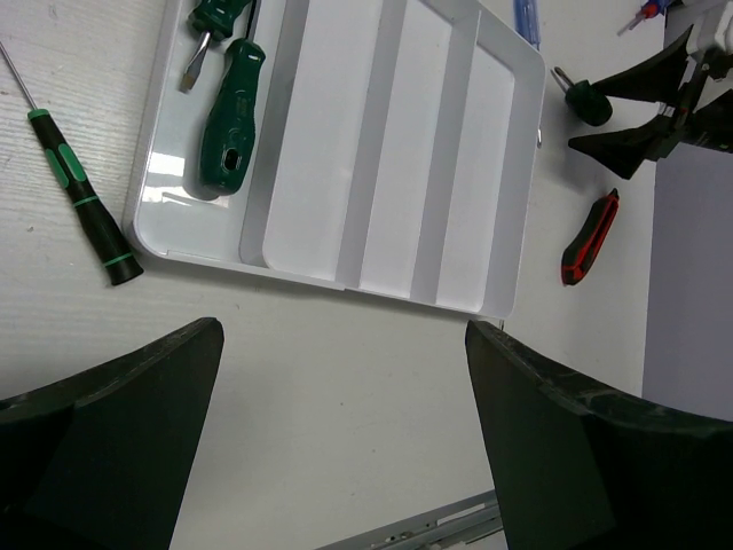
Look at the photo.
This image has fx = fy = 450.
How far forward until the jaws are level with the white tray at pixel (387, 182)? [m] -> 0.218 meters from the fingertips.
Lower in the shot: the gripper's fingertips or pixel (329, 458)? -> Pixel (329, 458) is lower in the shot.
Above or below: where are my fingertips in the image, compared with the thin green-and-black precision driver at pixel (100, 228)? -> In the image, the fingertips are below the thin green-and-black precision driver at pixel (100, 228).
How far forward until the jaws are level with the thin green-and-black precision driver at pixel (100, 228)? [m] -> 0.092 meters from the fingertips.
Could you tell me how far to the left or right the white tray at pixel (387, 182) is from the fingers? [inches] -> About 1.1 inches to the right, I think.
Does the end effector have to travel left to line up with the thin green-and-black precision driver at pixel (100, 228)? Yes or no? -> Yes.
